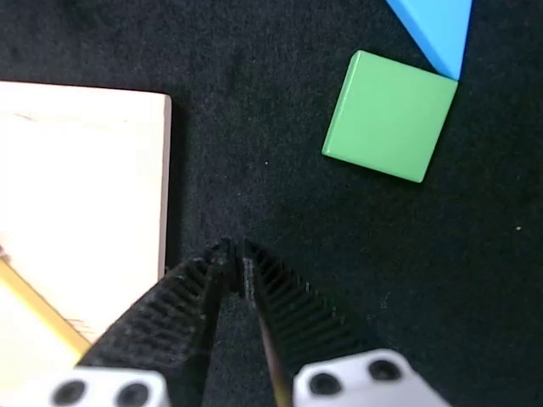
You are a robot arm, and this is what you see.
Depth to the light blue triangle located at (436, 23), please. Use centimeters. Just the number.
12.3
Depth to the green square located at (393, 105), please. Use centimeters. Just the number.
12.8
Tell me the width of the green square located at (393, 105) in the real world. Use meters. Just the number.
0.035
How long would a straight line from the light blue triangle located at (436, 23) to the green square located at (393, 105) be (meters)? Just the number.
0.028
